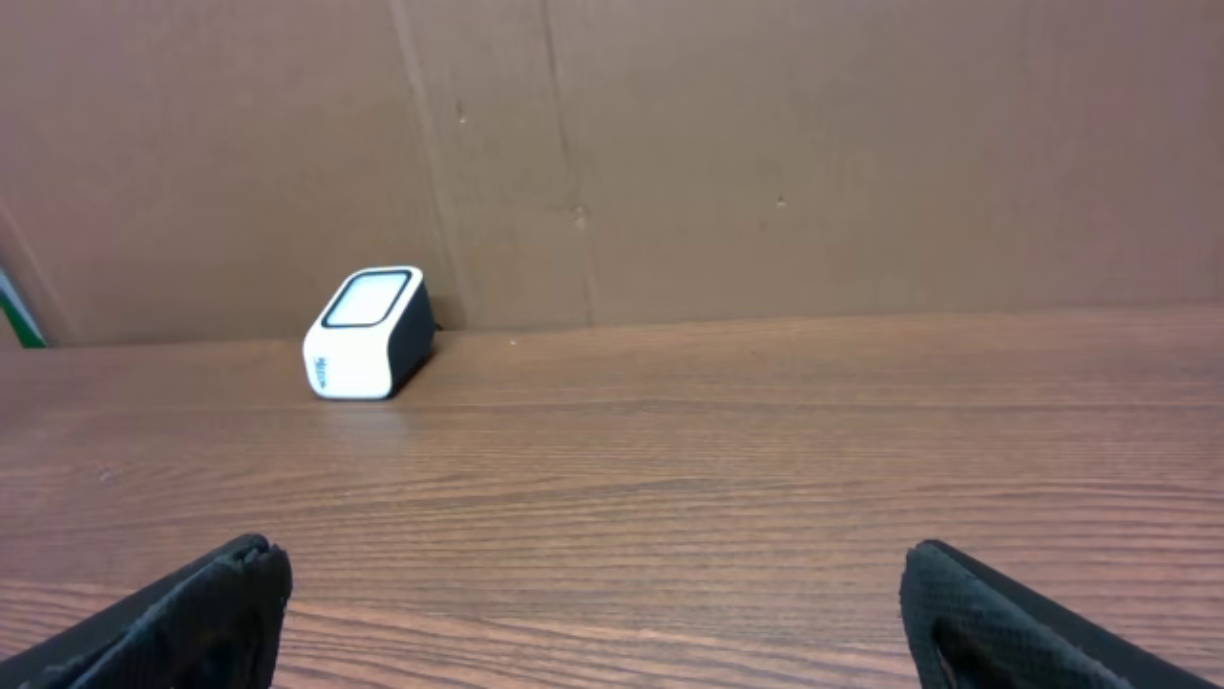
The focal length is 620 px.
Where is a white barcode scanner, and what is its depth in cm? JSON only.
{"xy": [368, 345], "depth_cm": 55.4}
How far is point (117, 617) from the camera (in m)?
0.066
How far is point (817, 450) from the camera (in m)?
0.417
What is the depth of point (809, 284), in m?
0.601
